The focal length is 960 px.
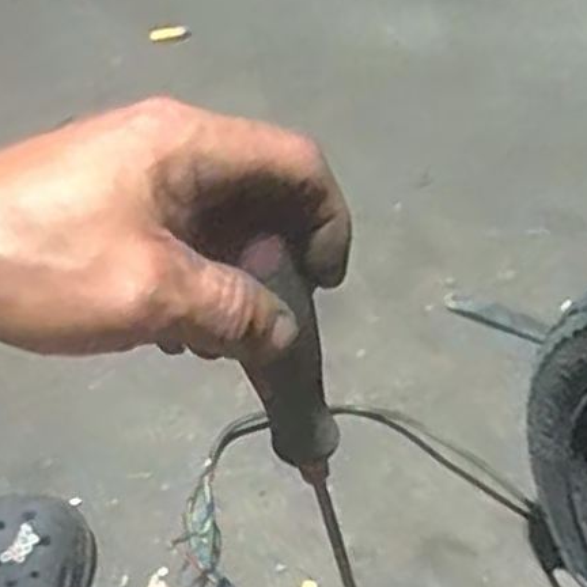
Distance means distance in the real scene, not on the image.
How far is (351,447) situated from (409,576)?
0.363 ft

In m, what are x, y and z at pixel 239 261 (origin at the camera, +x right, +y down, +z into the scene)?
(-0.016, -0.009, 0.288)

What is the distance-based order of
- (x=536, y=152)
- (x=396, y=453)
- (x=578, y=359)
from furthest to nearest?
(x=536, y=152) > (x=396, y=453) > (x=578, y=359)

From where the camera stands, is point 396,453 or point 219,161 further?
point 396,453

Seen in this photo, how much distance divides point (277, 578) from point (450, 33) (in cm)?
57.4

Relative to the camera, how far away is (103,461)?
2.441 feet

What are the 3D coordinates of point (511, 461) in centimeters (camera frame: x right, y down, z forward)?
(18.1, 13.9, 78.9)

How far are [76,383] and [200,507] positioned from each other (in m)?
0.142

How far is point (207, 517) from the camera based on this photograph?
726 mm

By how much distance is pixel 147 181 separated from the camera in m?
0.260

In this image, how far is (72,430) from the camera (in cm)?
75.3

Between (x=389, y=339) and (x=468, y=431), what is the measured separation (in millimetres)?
105

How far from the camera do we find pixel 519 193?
926mm

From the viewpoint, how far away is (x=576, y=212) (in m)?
0.921

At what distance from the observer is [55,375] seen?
0.764 meters

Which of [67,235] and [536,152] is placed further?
[536,152]

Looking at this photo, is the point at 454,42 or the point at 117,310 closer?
the point at 117,310

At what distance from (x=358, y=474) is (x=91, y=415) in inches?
8.57

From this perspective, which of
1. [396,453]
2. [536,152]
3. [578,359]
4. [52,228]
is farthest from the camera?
[536,152]

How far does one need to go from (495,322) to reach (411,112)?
22.6 cm

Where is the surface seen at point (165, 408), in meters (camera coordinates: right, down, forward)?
(-0.103, 0.093, 0.766)

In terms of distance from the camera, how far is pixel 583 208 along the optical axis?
36.36 inches

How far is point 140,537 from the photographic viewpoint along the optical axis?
717mm
